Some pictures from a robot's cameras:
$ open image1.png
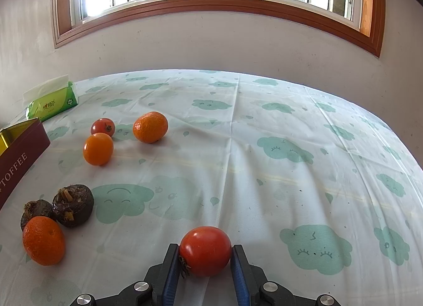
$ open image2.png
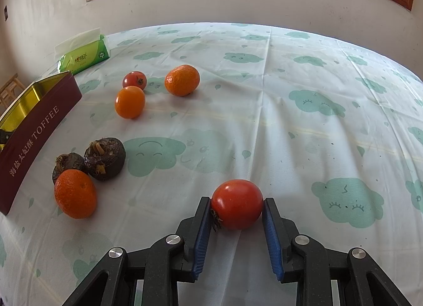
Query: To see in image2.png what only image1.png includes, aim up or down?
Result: up
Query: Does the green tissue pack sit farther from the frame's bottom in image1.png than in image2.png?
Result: no
